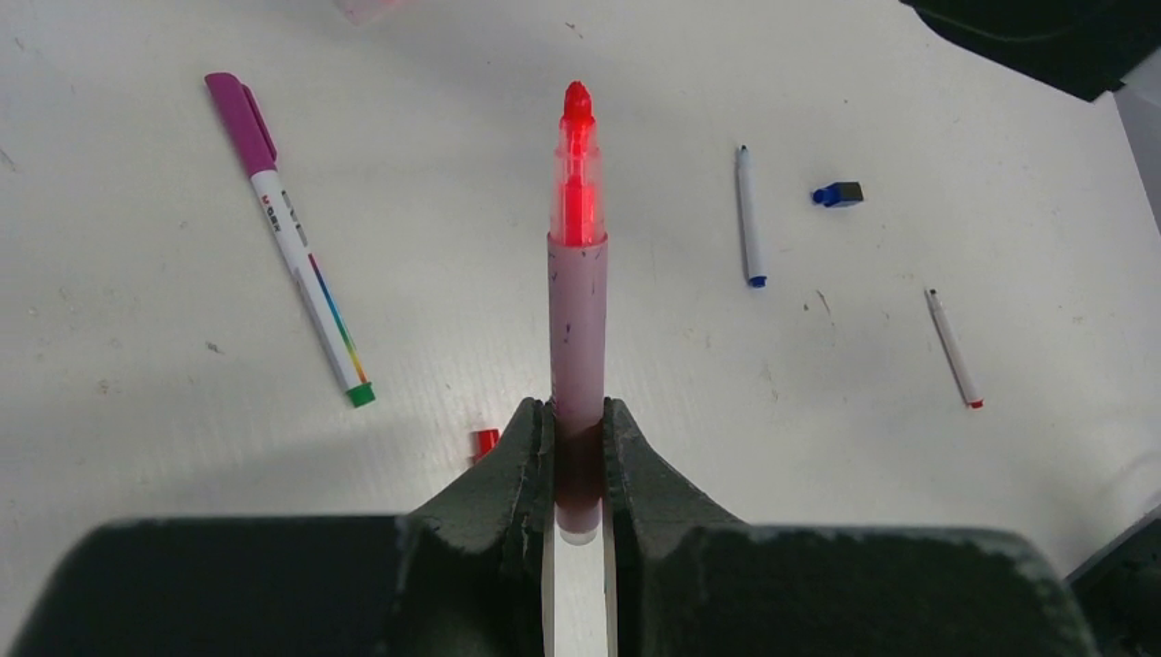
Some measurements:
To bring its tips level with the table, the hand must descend 12.0 cm.
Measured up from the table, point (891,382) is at 0.0 cm.
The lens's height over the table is 25.6 cm.
